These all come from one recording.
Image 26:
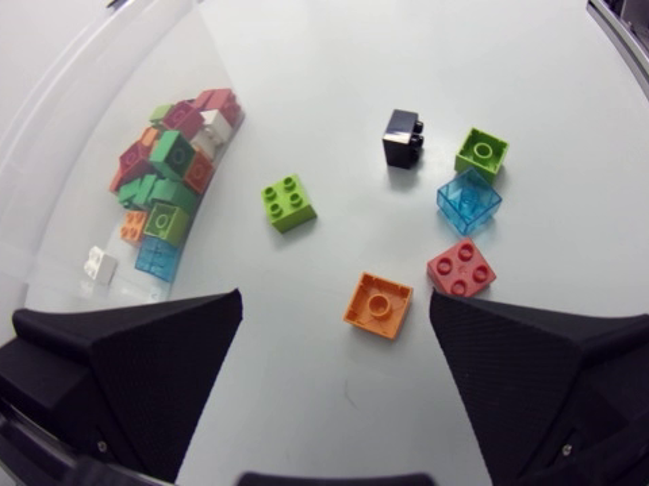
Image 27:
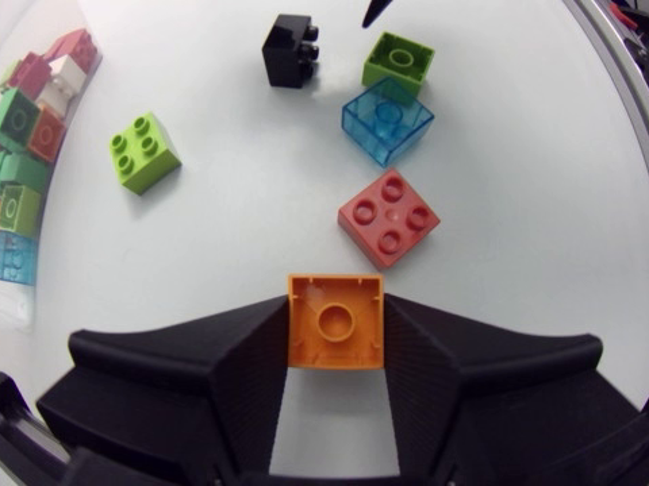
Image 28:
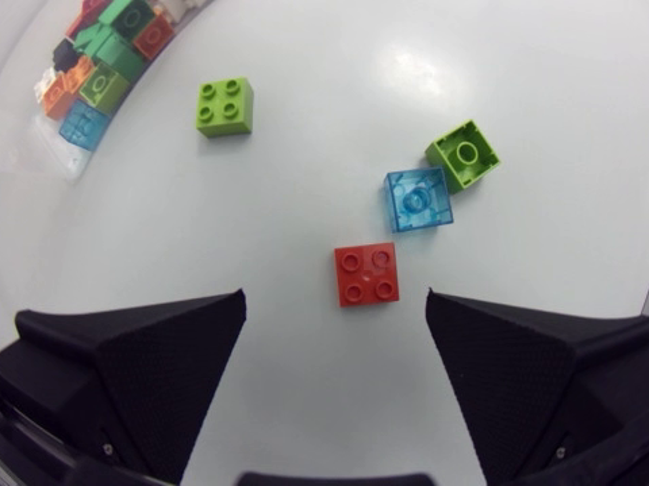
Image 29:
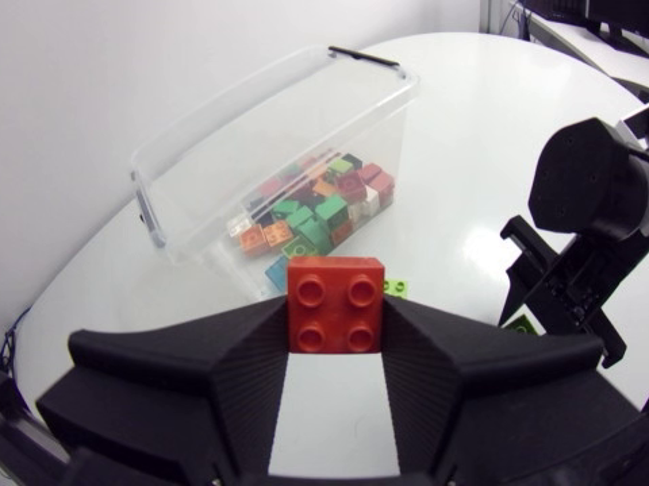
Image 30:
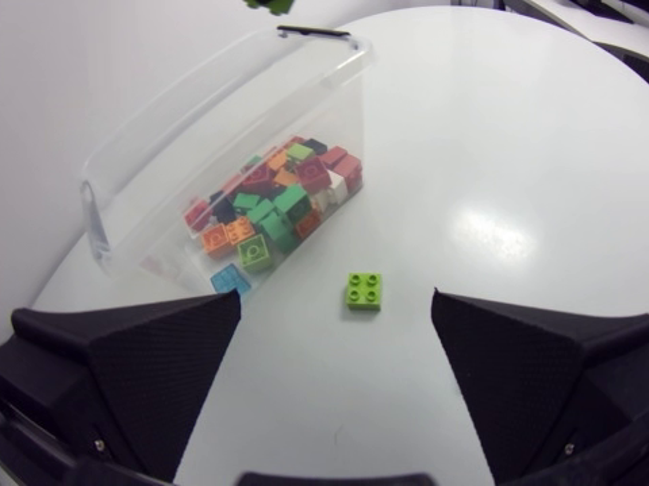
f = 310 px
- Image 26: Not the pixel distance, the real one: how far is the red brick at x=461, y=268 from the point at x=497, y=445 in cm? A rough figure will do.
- 12 cm.
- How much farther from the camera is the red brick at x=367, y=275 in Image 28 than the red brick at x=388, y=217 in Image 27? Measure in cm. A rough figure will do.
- 3 cm.
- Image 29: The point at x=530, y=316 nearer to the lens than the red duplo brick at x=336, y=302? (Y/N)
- N.
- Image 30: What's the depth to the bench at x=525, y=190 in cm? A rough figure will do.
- 31 cm.
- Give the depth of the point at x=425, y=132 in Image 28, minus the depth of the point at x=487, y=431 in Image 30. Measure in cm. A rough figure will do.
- 11 cm.
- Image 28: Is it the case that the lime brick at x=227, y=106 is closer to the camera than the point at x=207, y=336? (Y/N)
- N.
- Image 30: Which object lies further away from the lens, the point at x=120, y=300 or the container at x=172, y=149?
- The point at x=120, y=300.
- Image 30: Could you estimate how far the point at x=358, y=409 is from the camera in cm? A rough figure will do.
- 25 cm.
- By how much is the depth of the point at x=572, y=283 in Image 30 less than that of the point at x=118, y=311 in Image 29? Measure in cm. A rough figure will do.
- 15 cm.
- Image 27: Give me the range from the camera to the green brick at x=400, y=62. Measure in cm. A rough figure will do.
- 15 cm.
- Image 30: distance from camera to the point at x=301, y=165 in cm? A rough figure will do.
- 26 cm.
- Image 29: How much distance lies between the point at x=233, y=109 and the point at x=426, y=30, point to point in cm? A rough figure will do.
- 90 cm.
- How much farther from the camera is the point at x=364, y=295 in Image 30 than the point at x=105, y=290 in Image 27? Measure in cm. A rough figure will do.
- 14 cm.
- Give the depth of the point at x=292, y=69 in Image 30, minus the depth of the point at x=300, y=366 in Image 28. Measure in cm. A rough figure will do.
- 14 cm.
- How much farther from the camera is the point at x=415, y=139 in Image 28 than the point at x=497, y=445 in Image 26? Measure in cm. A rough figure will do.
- 12 cm.
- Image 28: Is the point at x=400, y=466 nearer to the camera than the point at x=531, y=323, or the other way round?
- The point at x=531, y=323.
